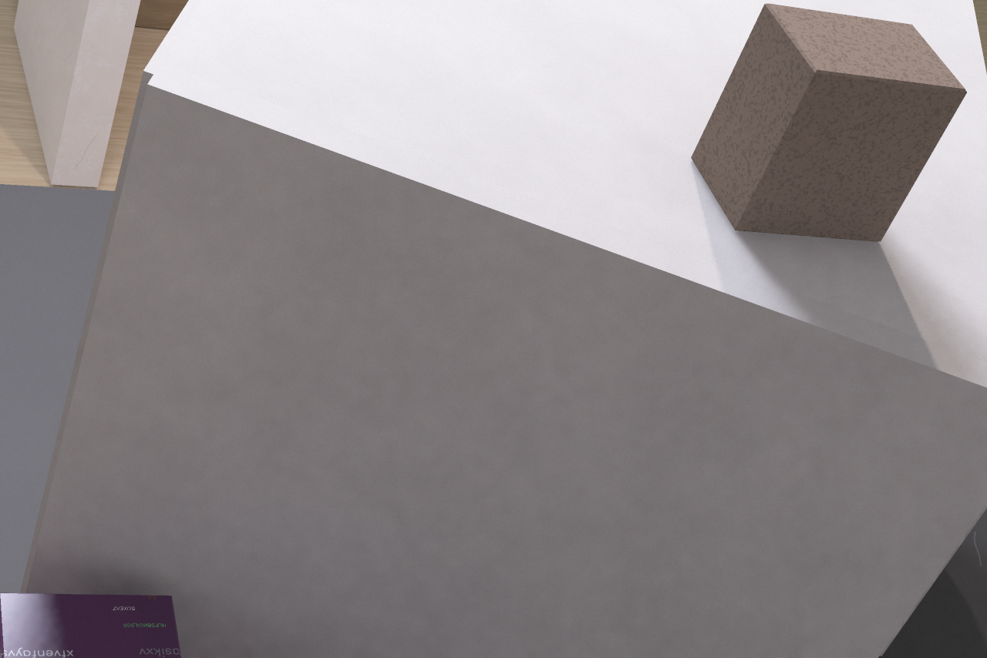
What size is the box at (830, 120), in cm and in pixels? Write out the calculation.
Physical span ≈ 8.0 cm
Edges: (777, 232), (879, 19)
Apparent span = √((879 − 777)² + (232 − 19)²) = 236 px
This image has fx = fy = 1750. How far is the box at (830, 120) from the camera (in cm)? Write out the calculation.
Depth = focal length × physical span ÷ apparent span = 1750 × 8.0 ÷ 236 = 59.3 cm
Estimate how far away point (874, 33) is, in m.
0.588
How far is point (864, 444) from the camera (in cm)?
58.7
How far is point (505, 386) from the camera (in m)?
0.594
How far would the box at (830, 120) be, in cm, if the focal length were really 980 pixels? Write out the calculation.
Depth = focal length × physical span ÷ apparent span = 980 × 8.0 ÷ 236 = 33.2 cm
